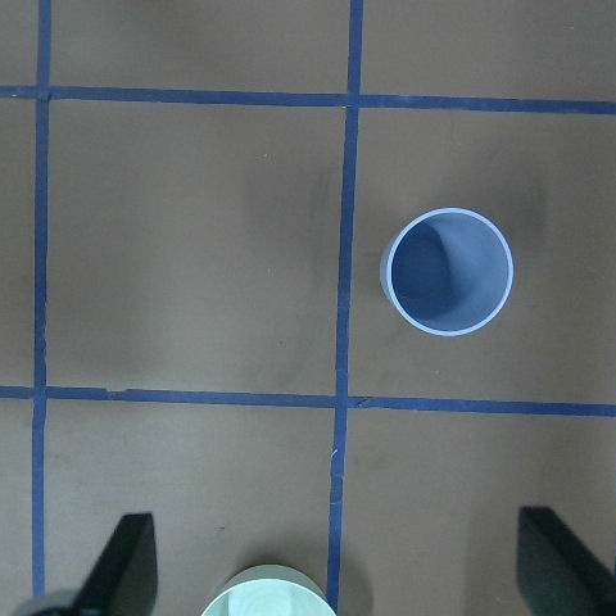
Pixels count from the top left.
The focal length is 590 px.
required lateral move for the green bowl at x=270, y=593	left
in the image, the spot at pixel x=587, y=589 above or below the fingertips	below
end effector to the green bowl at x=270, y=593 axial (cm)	31.7
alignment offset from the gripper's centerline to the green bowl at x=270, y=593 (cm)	2.9 to the left, 21.0 down
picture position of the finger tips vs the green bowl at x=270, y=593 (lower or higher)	higher
